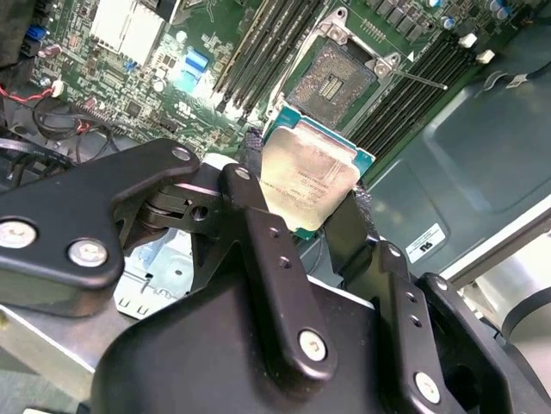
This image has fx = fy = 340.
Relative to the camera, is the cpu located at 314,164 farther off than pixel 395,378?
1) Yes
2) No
1
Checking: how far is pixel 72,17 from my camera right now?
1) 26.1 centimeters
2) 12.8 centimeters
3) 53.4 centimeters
1
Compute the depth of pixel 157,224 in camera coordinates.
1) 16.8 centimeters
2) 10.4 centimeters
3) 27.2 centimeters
2
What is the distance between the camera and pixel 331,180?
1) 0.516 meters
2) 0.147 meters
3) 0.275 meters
2
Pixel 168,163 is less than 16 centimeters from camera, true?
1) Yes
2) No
1
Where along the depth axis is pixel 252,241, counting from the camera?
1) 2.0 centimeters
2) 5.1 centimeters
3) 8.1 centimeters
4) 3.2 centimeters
3
